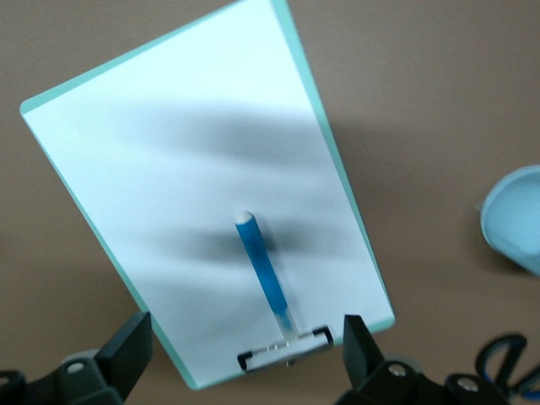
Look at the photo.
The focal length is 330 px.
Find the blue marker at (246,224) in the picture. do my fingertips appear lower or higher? In the picture, the fingertips appear lower than the blue marker at (246,224).
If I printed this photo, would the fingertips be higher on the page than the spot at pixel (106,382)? Yes.
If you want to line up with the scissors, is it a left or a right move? Right!
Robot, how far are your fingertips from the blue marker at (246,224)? Looks like 0.117 metres.
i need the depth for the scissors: 0.320 metres, roughly.
